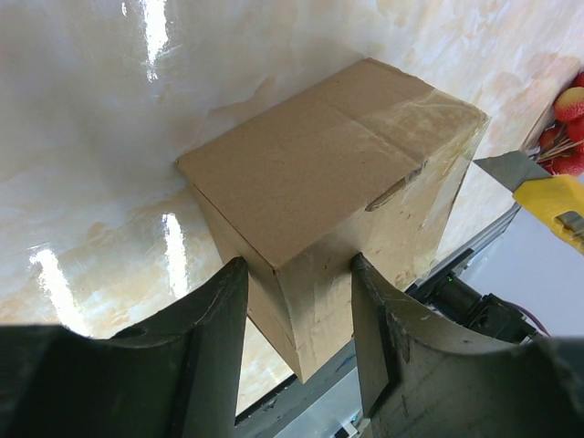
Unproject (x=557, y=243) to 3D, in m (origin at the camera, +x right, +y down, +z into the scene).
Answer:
(0.533, 0.048, 0.720)

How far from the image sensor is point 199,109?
0.12 meters

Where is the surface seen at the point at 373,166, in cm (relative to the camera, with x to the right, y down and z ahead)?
(2.6, -1.8, 11.9)

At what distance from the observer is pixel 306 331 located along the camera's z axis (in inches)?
5.58

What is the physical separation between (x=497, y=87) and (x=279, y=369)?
31.2 cm

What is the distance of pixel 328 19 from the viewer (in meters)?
0.14

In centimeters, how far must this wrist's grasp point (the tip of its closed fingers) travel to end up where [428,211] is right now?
6.1

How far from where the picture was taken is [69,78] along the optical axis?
91mm

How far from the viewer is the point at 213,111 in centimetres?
12.6

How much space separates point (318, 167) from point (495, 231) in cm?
72.8

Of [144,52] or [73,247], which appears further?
[73,247]

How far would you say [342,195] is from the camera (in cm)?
11.3

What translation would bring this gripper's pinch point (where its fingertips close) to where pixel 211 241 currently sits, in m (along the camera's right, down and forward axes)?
(-0.041, -0.009, 0.016)

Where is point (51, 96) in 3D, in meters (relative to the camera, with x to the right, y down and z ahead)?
(-0.063, -0.032, 0.091)

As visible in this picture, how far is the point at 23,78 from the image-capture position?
8.5 centimetres

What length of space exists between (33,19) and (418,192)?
12.3 cm

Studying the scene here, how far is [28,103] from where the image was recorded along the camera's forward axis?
8.9 centimetres

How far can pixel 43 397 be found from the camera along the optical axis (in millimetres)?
36

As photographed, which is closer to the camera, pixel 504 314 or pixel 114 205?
pixel 114 205

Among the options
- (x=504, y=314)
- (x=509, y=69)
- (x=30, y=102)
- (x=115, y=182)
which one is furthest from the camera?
(x=504, y=314)

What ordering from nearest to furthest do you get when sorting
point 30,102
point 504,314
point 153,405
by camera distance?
point 153,405 < point 30,102 < point 504,314

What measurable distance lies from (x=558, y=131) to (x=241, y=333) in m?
0.52

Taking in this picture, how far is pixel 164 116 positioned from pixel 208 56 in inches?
0.93

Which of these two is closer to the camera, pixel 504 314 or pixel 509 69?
pixel 509 69

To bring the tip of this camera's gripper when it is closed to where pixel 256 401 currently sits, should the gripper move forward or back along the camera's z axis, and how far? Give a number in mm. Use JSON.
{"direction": "forward", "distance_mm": 200}

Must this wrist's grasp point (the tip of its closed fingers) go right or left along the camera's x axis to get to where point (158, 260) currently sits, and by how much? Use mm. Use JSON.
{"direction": "left", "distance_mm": 59}

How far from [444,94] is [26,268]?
161mm
